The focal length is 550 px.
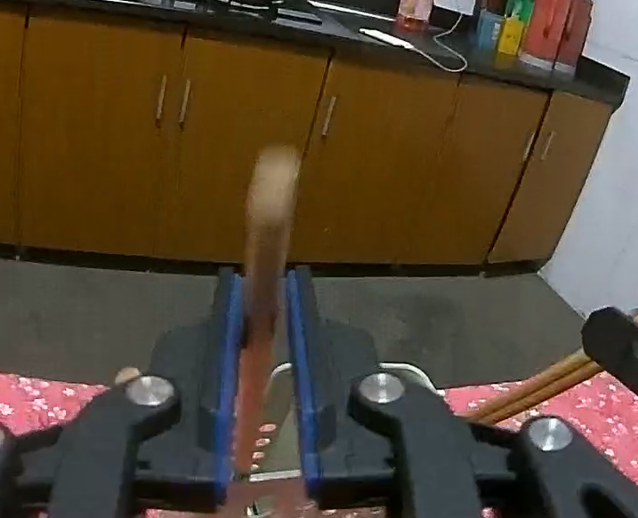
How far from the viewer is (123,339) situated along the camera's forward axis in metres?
1.280

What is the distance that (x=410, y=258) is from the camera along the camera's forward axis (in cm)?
180.4

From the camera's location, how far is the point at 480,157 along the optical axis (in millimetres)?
1650

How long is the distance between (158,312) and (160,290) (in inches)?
3.62

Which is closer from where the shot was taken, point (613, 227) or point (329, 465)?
point (329, 465)

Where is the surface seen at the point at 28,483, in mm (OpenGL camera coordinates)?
(-41, -36, -68)

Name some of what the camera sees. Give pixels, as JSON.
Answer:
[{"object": "wooden chopstick", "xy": [270, 219]}]

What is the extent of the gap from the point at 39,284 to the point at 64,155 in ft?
1.203

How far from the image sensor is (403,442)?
78 mm

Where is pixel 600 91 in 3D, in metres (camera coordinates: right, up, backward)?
(1.031, 0.552, -1.722)

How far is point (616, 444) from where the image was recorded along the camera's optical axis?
489 millimetres

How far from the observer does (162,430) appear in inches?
3.14

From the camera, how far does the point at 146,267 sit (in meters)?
1.540

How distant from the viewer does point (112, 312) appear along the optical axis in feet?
4.413

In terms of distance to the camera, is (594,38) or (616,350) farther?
(594,38)

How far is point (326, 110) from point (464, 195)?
58.8cm

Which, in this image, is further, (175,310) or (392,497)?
(175,310)

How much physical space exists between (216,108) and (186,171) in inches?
7.28
